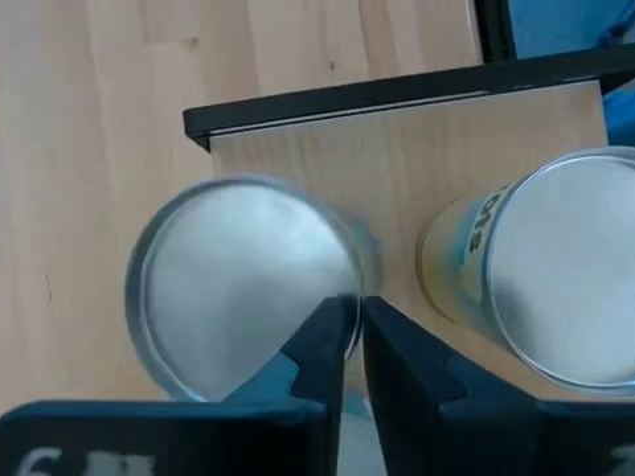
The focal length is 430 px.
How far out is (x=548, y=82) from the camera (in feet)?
0.616

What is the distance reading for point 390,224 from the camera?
0.218m

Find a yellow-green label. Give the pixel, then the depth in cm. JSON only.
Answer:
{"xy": [454, 262], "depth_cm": 15.5}

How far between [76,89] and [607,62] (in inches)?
15.44

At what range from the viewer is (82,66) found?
0.374 metres

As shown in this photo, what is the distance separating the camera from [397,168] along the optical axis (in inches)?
8.58

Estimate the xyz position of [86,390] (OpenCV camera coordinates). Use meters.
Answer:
(-0.203, 0.134, 0.367)

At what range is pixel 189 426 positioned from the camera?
35mm

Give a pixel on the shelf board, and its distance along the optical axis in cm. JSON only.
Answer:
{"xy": [479, 146], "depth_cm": 21.7}

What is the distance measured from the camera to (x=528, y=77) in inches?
7.34

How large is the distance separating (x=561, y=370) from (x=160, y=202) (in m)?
0.330

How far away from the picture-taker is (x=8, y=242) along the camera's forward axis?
37.1 cm

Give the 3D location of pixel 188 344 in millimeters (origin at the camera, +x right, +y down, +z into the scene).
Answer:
(-36, 30, 119)

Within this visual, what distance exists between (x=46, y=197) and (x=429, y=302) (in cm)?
34.1

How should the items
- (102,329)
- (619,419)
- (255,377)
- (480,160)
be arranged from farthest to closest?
(102,329)
(480,160)
(255,377)
(619,419)

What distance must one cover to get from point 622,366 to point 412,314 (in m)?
0.104

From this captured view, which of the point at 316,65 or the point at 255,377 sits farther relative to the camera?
the point at 316,65

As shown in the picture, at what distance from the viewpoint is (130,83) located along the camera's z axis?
0.373 m

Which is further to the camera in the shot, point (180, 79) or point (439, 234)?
point (180, 79)
